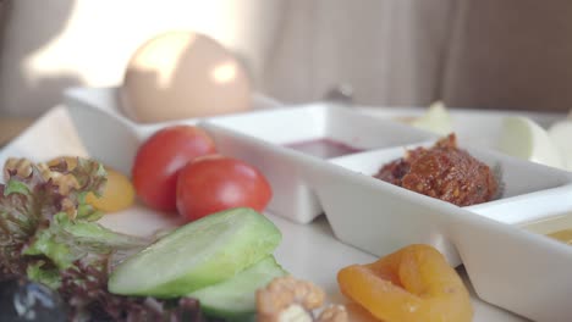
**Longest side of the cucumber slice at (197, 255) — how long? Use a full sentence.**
The longest side of the cucumber slice at (197, 255) is approximately 5.3 cm.

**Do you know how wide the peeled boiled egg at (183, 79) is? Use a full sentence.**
The peeled boiled egg at (183, 79) is roughly 3.6 cm across.

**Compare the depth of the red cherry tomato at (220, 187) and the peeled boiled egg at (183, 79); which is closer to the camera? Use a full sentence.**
Of the red cherry tomato at (220, 187) and the peeled boiled egg at (183, 79), the camera is closer to the red cherry tomato.

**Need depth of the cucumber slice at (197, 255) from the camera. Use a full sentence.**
The camera depth at the cucumber slice at (197, 255) is 34.8 cm.

